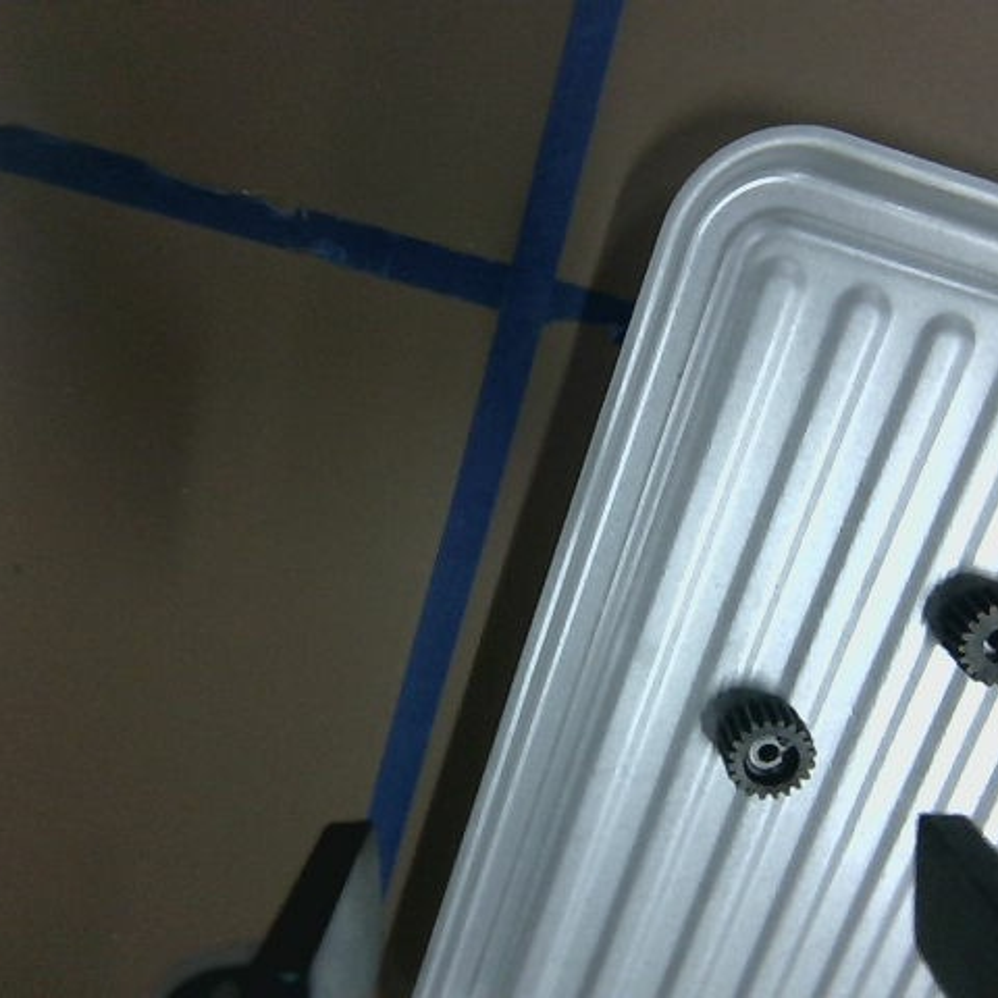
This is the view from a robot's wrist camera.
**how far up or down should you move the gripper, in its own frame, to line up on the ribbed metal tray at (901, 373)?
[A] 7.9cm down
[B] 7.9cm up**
B

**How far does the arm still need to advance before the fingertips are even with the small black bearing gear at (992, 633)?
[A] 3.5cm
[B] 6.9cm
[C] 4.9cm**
B

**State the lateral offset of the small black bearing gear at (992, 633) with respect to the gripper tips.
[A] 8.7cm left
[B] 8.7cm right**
B

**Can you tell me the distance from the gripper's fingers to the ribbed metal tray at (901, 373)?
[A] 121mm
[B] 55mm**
A

